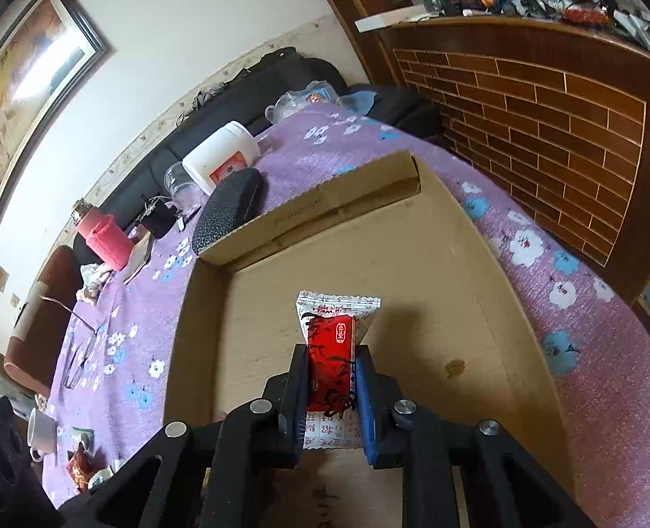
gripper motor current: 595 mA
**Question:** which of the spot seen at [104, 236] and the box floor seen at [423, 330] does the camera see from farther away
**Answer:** the spot seen at [104, 236]

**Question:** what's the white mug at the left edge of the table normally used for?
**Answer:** It's normally used for drinking beverages like coffee or tea.

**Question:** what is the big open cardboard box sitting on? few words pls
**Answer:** a table with a purple floral cloth

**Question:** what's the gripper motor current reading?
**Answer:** The gripper motor current reads 595 mA.

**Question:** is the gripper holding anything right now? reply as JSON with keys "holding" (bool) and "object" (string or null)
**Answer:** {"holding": true, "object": "red and white packet"}

